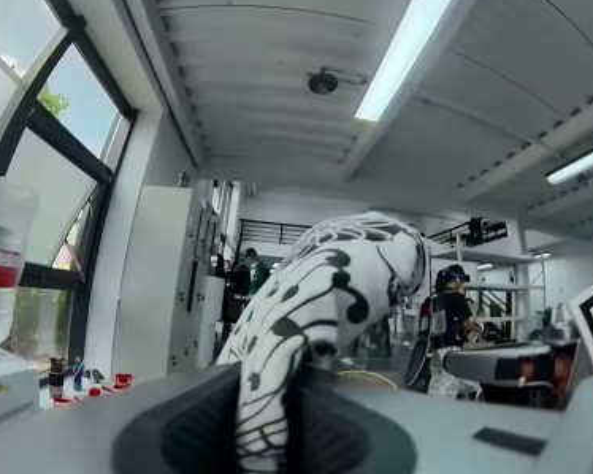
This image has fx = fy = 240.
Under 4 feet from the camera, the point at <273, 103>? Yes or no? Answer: no
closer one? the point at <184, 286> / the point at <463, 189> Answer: point at <184, 286>
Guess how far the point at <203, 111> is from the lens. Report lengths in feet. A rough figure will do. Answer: 7
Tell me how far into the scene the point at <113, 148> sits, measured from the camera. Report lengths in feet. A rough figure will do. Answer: 5
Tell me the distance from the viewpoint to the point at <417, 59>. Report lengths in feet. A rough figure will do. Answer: 4
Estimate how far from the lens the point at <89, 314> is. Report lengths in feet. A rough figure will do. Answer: 4
